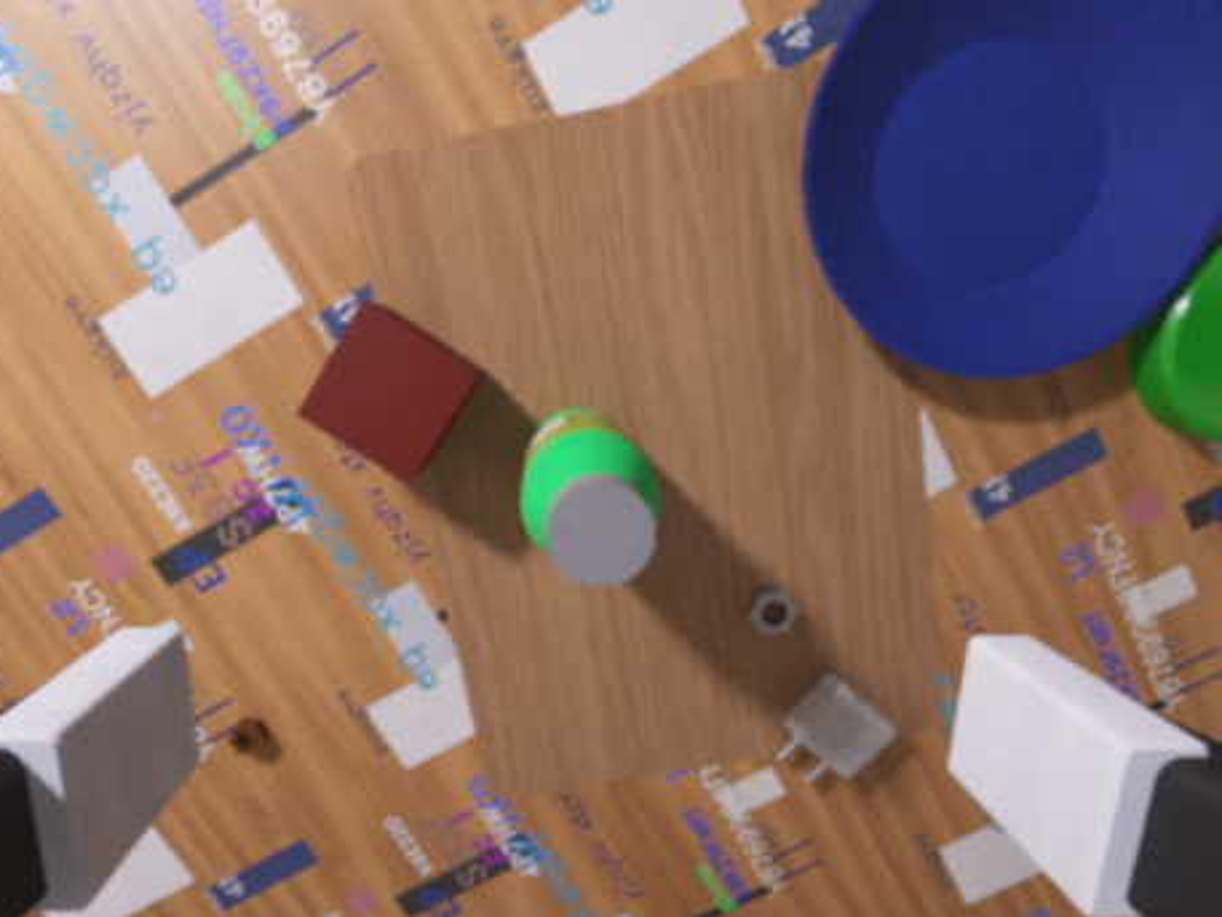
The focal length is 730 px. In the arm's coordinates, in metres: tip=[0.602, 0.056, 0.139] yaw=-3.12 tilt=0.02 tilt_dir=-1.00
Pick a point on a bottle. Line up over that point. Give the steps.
Bottle: pixel (592, 509)
Spot straight below the gripper: (559, 528)
Gap right in the picture ≈ 0.009 m
Gap up in the picture ≈ 0.006 m
Picture right, in the arm's axes = (cos(yaw), sin(yaw)) = (cos(-3.12), sin(-3.12)) = (-1.000, -0.022)
Picture up, in the arm's axes = (-sin(yaw), cos(yaw)) = (0.022, -1.000)
Move = gap right × picture right + gap up × picture up = 0.009 × (-1.000, -0.022) + 0.006 × (0.022, -1.000) = (-0.009, -0.006) m
Target = tip + move = (0.602, 0.056) + (-0.009, -0.006) = (0.593, 0.050) m
Distance to move = √((-0.009)² + (-0.006)²) = 0.011 m
Lined up to begin with (within 0.02 m)? 0.011 < 0.02, so yes
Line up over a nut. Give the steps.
Nut: pixel (763, 600)
Spot straight below the gripper: (559, 528)
Gap right in the picture ≈ 0.097 m
Gap up in the picture ≈ -0.063 m
Picture right, in the arm's axes = (cos(yaw), sin(yaw)) = (cos(-3.12), sin(-3.12)) = (-1.000, -0.022)
Picture up, in the arm's axes = (-sin(yaw), cos(yaw)) = (0.022, -1.000)
Move = gap right × picture right + gap up × picture up = 0.097 × (-1.000, -0.022) + (-0.063) × (0.022, -1.000) = (-0.098, 0.061) m
Target = tip + move = (0.602, 0.056) + (-0.098, 0.061) = (0.504, 0.117) m
Distance to move = √((-0.098)² + 0.061²) = 0.115 m
Lined up to begin with (within 0.02 m)? 0.115 ≥ 0.02, so no
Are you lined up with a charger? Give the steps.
Charger: pixel (838, 728)
Spot straight below the gripper: (559, 528)
Gap right in the picture ≈ 0.133 m
Gap up in the picture ≈ -0.122 m
Picture right, in the arm's axes = (cos(yaw), sin(yaw)) = (cos(-3.12), sin(-3.12)) = (-1.000, -0.022)
Picture up, in the arm's axes = (-sin(yaw), cos(yaw)) = (0.022, -1.000)
Move = gap right × picture right + gap up × picture up = 0.133 × (-1.000, -0.022) + (-0.122) × (0.022, -1.000) = (-0.136, 0.119) m
Target = tip + move = (0.602, 0.056) + (-0.136, 0.119) = (0.466, 0.175) m
Distance to move = √((-0.136)² + 0.119²) = 0.181 m
Lined up (within 0.02 m)? 0.181 ≥ 0.02, so no
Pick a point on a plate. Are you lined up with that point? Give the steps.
Plate: pixel (1014, 172)
Spot straight below the gripper: (559, 528)
Gap right in the picture ≈ 0.185 m
Gap up in the picture ≈ 0.119 m
Picture right, in the arm's axes = (cos(yaw), sin(yaw)) = (cos(-3.12), sin(-3.12)) = (-1.000, -0.022)
Picture up, in the arm's axes = (-sin(yaw), cos(yaw)) = (0.022, -1.000)
Move = gap right × picture right + gap up × picture up = 0.185 × (-1.000, -0.022) + 0.119 × (0.022, -1.000) = (-0.182, -0.123) m
Target = tip + move = (0.602, 0.056) + (-0.182, -0.123) = (0.420, -0.067) m
Distance to move = √((-0.182)² + (-0.123)²) = 0.220 m
Lined up (within 0.02 m)? 0.220 ≥ 0.02, so no
